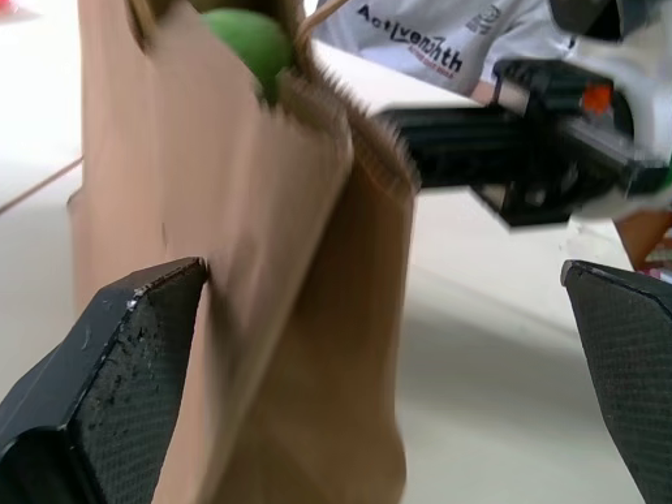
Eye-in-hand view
(1) Which one is more distant from the lens: the spot at (603, 202) or the spot at (466, 39)? Answer in JSON.
Solution: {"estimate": "spot at (466, 39)"}
(2) Please tell me the depth of the spot at (59, 485) as seen from the camera. Use cm. Answer in JSON.
Solution: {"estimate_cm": 5.7}
(3) Depth estimate for the spot at (271, 259), please. Use cm. Answer in JSON.
Solution: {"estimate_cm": 8.1}
(4) The spot at (255, 314) is how far from the camera, in cm? Answer in JSON.
Solution: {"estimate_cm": 8.4}
(5) Give the 3D distance separating the spot at (541, 171) and the spot at (504, 154). Use cm. Answer in JSON.
Solution: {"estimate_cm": 1.7}
